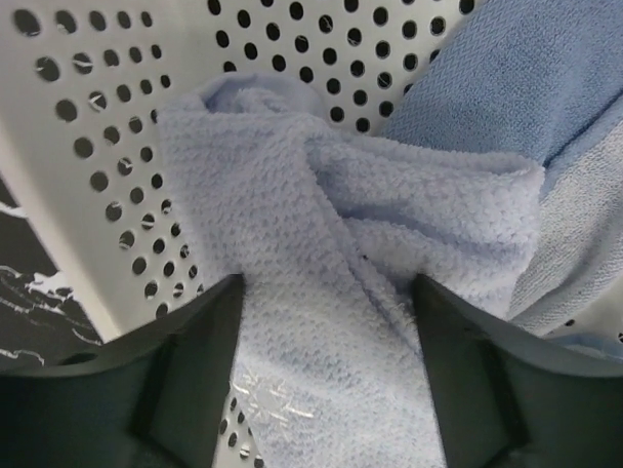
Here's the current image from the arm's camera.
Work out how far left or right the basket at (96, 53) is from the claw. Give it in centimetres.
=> Left by 7.5cm.
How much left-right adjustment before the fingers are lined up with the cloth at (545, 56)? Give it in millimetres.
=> Right by 82mm.
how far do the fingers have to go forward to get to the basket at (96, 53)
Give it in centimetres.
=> ~4.8cm.
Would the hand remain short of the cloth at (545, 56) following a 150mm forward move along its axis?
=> No.
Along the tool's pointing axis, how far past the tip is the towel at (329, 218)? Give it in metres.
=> ~0.008m.
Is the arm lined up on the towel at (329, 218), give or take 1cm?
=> No.
